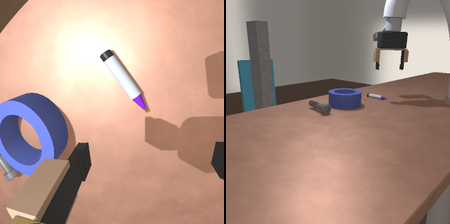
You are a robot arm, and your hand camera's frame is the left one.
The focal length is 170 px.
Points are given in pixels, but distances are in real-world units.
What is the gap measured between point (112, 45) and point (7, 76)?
6.95 inches

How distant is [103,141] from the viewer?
0.244m

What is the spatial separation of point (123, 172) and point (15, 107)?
181 millimetres

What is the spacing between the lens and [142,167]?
0.812ft

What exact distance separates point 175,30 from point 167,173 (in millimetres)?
206

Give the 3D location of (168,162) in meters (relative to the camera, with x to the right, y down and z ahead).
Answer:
(0.082, 0.076, 0.239)

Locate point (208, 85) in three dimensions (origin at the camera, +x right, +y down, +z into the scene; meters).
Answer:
(0.124, -0.036, 0.196)

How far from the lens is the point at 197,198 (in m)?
0.252

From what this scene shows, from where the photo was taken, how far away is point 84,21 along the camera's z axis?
0.200 meters

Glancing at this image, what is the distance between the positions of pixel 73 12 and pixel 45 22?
4.4cm

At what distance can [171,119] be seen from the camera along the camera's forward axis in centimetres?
21.8

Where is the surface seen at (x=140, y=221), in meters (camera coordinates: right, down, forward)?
(0.049, 0.213, 0.288)

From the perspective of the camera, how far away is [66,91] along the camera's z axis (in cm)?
23.1

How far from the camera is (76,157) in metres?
0.096

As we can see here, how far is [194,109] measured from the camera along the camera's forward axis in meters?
0.209

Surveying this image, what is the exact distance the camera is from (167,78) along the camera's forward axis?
0.204 meters
